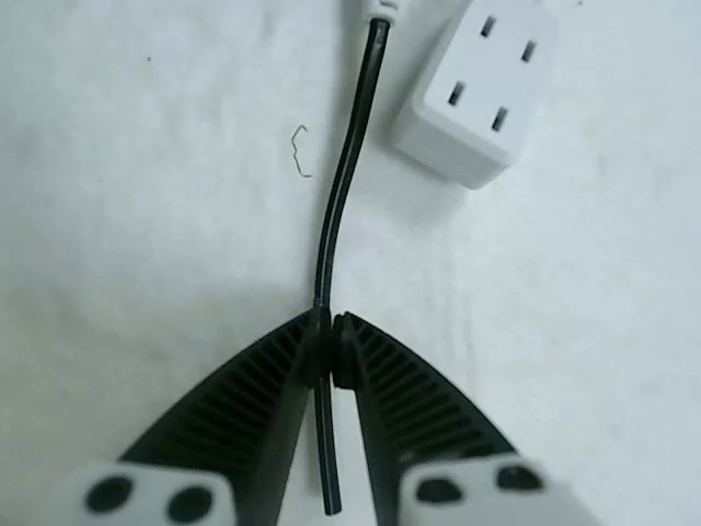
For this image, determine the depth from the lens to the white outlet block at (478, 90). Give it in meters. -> 0.114
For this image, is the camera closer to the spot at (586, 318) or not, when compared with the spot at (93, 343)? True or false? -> false
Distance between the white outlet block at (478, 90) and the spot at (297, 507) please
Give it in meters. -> 0.116
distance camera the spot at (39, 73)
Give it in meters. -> 0.124
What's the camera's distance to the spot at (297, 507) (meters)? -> 0.133
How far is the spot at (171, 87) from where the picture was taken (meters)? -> 0.129
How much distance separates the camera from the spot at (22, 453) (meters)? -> 0.121
